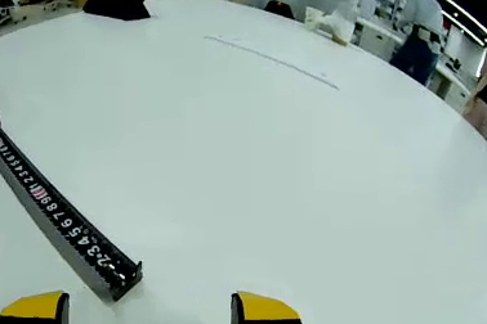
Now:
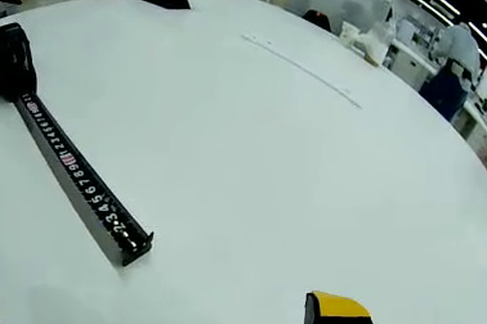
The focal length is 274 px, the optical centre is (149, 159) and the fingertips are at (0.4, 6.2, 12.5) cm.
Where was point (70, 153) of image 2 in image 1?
[40, 186]
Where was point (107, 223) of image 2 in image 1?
[90, 257]
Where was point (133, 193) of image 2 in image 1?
[112, 219]
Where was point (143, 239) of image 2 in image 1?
[132, 269]
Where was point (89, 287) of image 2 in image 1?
out of view
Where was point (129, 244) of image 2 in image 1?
[117, 278]
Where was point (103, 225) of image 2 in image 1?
[85, 260]
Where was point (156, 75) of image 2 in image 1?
[123, 89]
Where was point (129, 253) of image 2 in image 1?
[118, 288]
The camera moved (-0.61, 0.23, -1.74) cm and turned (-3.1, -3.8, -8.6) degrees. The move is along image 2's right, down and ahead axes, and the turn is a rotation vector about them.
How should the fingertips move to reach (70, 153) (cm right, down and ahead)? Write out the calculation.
Same point in image 1: (40, 186)
Lens distortion: too large to triangulate
Depth by eye: about 22.8 cm
Right of the camera: about -6.8 cm
Down from the camera: about -0.5 cm
From the fingertips = (right, down, depth) - fingertips = (-6.8, -0.5, 22.8) - (0.4, 6.2, 12.5) = (-7.2, -6.7, 10.3) cm
Would the fingertips close on that exact spot? no
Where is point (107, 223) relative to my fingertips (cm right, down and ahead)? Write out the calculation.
Same point in image 1: (90, 257)
Lens distortion: too large to triangulate
Depth by eye: about 18.4 cm
Right of the camera = (x - centre x) * depth / focal length = (107 - 149) * 18.4 / 274 = -2.8 cm
Down from the camera = (y - centre y) * depth / focal length = (223 - 159) * 18.4 / 274 = 4.3 cm
From the fingertips = (right, down, depth) - fingertips = (-2.8, 4.3, 18.4) - (0.4, 6.2, 12.5) = (-3.2, -1.9, 5.9) cm
Would the fingertips close on that exact spot? no
